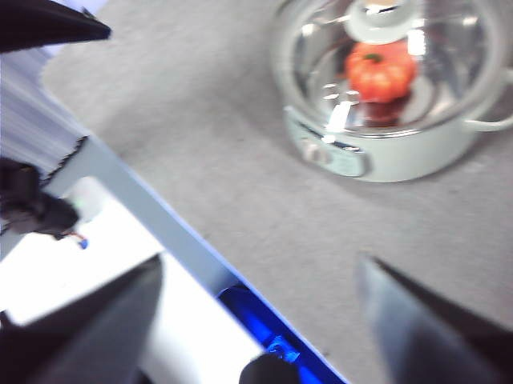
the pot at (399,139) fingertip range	10.4 inches
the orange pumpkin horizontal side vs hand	right
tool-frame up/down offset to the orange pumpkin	up 2.0 inches
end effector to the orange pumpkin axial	12.5 inches
